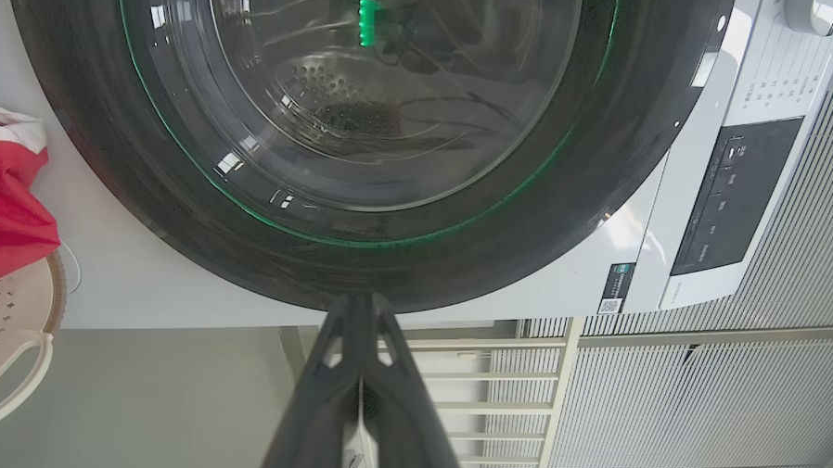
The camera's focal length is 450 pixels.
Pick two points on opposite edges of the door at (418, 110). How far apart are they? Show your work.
Physical span ≈ 48.5 cm
Endpoints: (53, 110), (689, 110)
Span in pixels = 689 - 53 = 636 px
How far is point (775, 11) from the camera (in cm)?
32.8
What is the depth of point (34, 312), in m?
0.420
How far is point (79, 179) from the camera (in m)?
0.427
